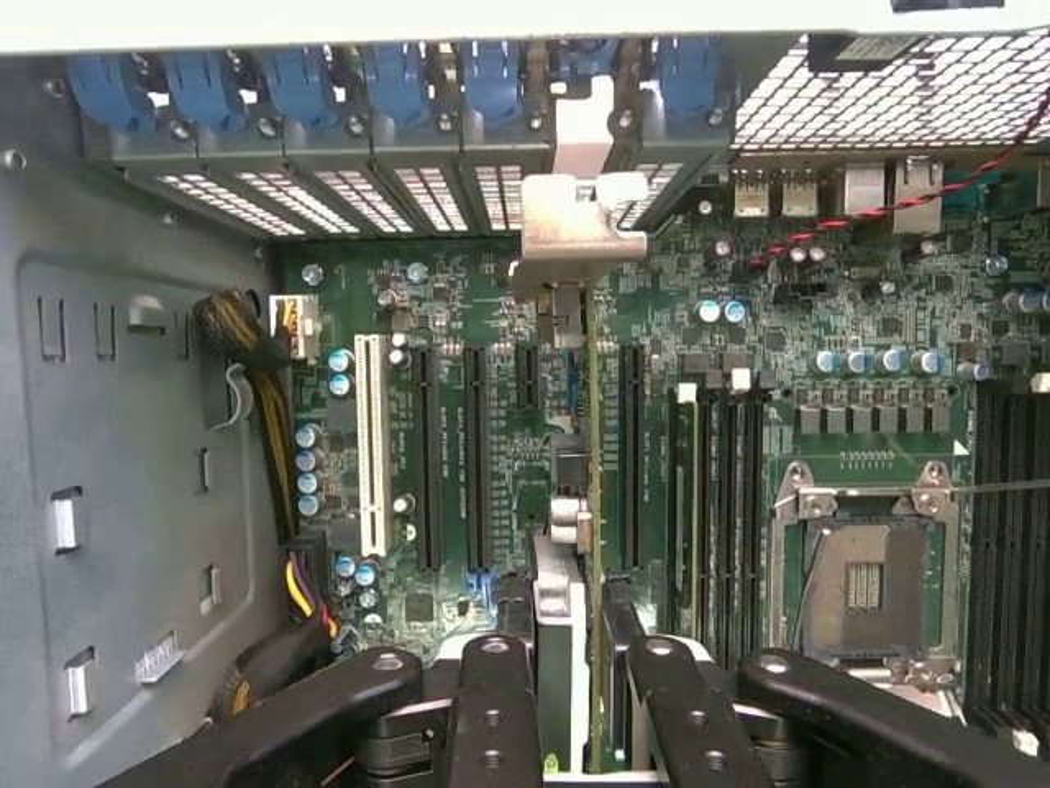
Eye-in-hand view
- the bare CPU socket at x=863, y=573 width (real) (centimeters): 5
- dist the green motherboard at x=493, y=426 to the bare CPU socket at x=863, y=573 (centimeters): 16
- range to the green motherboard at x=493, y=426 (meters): 0.26
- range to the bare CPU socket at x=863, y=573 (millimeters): 261
